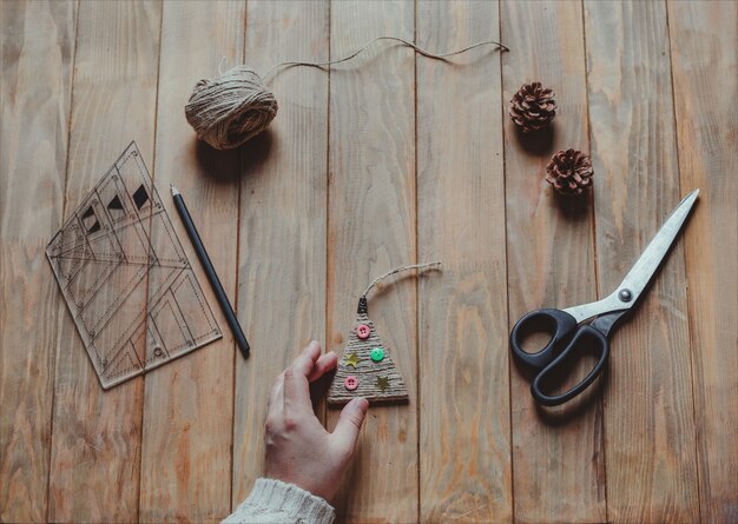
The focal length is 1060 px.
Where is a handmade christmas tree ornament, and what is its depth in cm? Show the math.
Location: (369, 358)
Edges: (360, 396), (390, 271)
Span in pixels = sqrt((390 - 360)^2 + (396 - 271)^2) = 129 px
Real span ≈ 11.9 cm
Distance = focal length * real span / span in pixels = 1060 * 11.9 / 129 = 97.8 cm
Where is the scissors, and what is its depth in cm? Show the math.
Location: (595, 312)
Edges: (532, 392), (697, 190)
Span in pixels = sqrt((697 - 532)^2 + (392 - 190)^2) = 261 px
Real span ≈ 24.1 cm
Distance = focal length * real span / span in pixels = 1060 * 24.1 / 261 = 97.9 cm
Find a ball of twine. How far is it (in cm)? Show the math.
Location: (230, 108)
Edges: (190, 124), (271, 92)
Span in pixels = sqrt((271 - 190)^2 + (124 - 92)^2) = 87 px
Real span ≈ 8.1 cm
Distance = focal length * real span / span in pixels = 1060 * 8.1 / 87 = 98.7 cm
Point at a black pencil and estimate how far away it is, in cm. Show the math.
Location: (210, 272)
Edges: (170, 184), (248, 356)
Span in pixels = sqrt((248 - 170)^2 + (356 - 184)^2) = 189 px
Real span ≈ 17.8 cm
Distance = focal length * real span / span in pixels = 1060 * 17.8 / 189 = 99.8 cm
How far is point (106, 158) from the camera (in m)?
1.03
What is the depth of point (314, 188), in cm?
101.6
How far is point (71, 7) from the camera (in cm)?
105.9
